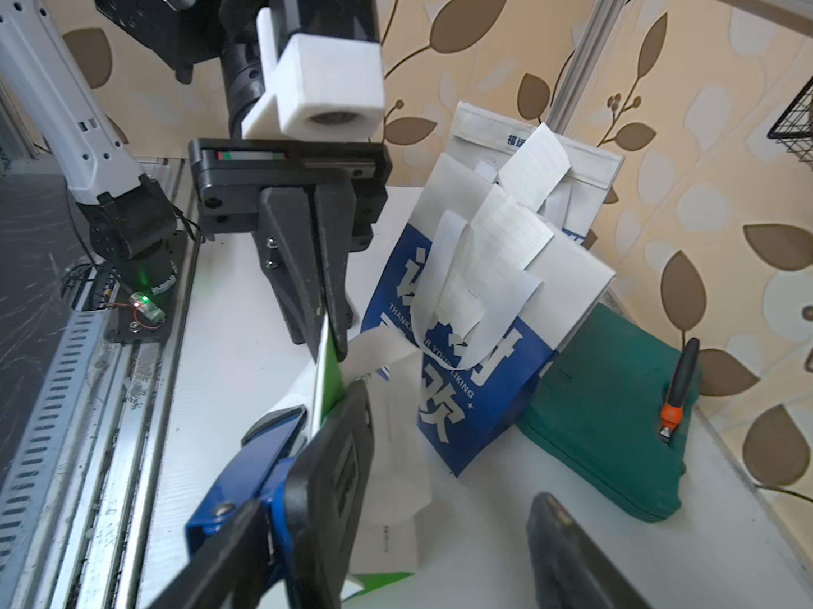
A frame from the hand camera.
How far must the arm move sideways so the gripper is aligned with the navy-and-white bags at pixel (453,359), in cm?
right by 6.5

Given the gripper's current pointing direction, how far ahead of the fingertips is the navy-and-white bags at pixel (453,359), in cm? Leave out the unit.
27.1

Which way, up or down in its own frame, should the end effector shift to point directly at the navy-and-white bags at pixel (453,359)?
down

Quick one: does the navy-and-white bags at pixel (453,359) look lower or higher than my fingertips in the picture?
higher

